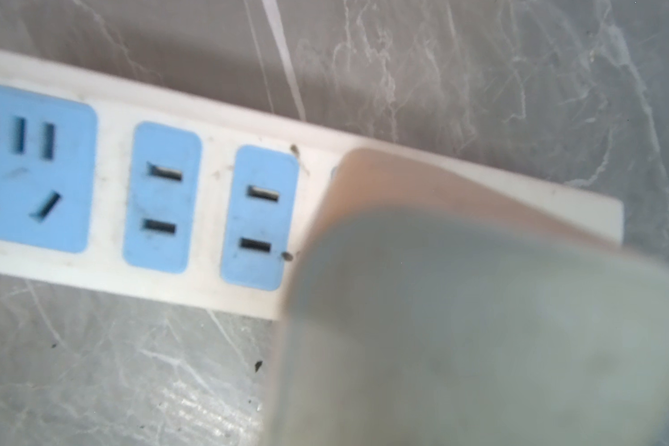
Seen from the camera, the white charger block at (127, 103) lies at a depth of 8.2 cm.
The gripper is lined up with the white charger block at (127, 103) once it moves 6.7 cm left and 8.2 cm up.
